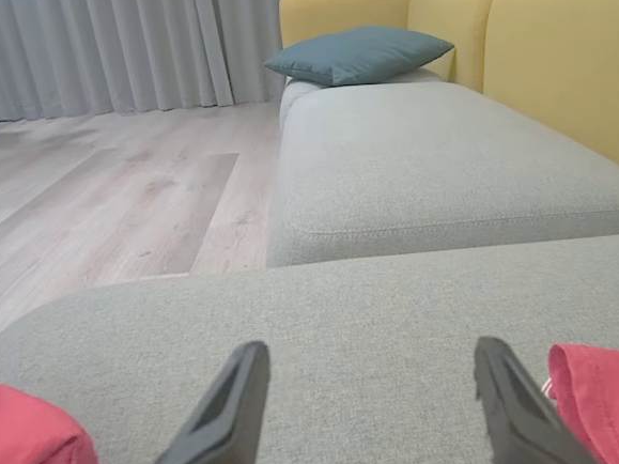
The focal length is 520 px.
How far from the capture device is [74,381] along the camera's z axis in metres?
0.366

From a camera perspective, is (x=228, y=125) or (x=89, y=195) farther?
(x=228, y=125)

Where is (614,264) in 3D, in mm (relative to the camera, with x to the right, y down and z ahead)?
(260, 26, 420)

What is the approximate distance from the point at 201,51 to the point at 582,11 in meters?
3.057

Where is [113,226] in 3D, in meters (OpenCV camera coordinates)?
(-0.621, -0.012, 1.766)

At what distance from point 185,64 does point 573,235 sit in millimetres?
3470

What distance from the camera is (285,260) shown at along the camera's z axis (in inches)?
27.93

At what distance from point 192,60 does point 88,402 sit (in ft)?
12.035

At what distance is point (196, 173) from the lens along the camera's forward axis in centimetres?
225.1

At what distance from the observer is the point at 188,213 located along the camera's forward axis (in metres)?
1.829

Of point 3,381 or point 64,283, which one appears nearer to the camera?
point 3,381

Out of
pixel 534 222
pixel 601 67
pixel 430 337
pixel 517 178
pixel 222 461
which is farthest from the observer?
pixel 601 67

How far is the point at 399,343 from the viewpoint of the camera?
34.6cm

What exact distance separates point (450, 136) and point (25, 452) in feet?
2.756

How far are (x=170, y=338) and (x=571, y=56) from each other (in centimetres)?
100.6

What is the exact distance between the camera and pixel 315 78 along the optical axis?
1.772m

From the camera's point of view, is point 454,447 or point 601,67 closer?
point 454,447

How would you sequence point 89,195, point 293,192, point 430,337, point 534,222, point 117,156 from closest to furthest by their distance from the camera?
point 430,337 < point 534,222 < point 293,192 < point 89,195 < point 117,156

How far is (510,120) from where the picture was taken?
42.31 inches

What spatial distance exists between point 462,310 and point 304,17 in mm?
2733

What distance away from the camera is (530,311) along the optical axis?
1.187ft

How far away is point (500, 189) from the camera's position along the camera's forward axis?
27.71 inches

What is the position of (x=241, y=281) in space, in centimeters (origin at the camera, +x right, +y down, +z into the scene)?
(-6.3, 4.7, 49.6)
